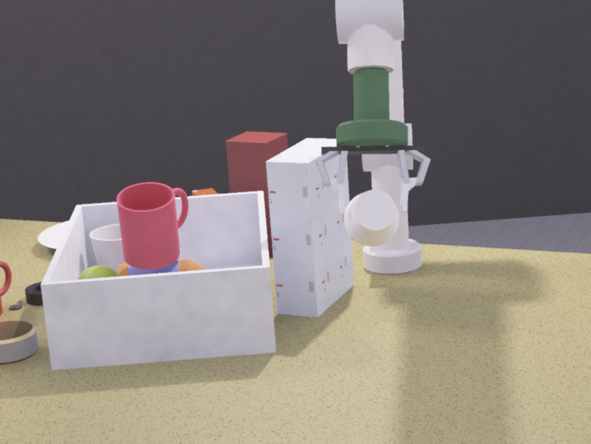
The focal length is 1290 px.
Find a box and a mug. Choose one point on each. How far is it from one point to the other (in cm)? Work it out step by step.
Box: at (307, 231), depth ≈ 181.2 cm
Mug: at (151, 226), depth ≈ 181.2 cm
Gap in the image plane ≈ 22.0 cm
Depth gap = 181.2 - 181.2 = 0.0 cm
Straight-line distance = √(gap in the image plane² + depth gap²) = √(22.0² + 0.0²) = 22.0 cm
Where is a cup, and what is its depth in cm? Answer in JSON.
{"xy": [371, 218], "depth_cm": 144.3}
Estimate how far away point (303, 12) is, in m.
4.512
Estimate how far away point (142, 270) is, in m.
1.900
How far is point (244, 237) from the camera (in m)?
2.090
